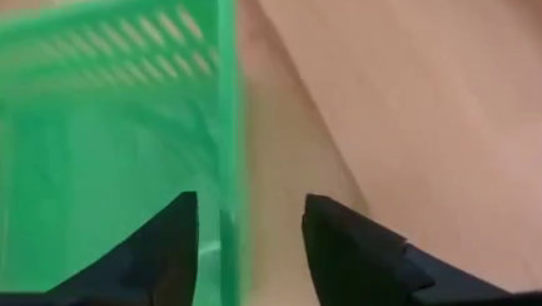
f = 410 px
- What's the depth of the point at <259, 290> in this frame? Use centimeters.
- 14.8 cm.
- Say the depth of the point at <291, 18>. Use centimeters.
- 15.6 cm.
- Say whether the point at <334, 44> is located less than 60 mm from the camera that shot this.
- No.
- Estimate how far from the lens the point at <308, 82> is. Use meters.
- 0.152 m.
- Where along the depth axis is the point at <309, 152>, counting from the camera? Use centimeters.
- 14.9 cm.
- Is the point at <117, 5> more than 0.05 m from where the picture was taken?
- Yes.
